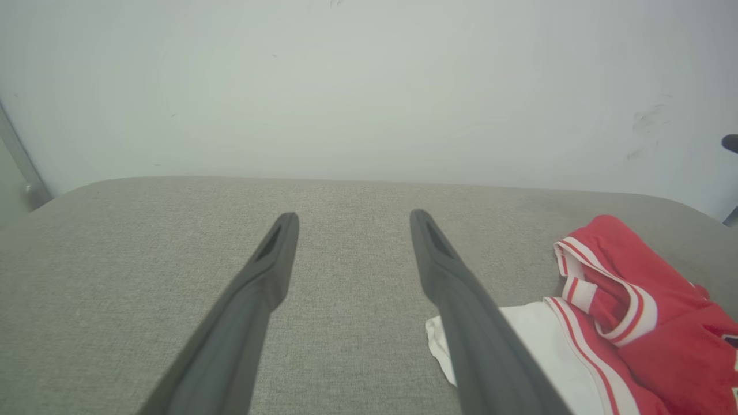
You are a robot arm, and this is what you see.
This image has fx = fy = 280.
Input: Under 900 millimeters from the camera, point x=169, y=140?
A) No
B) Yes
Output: B
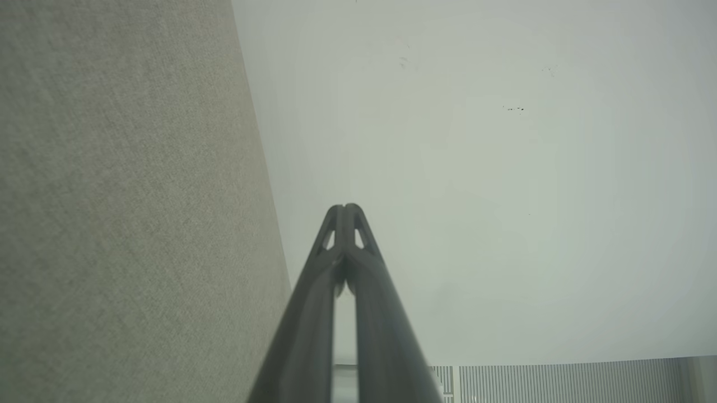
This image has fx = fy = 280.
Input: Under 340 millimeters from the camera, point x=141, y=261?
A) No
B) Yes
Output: B
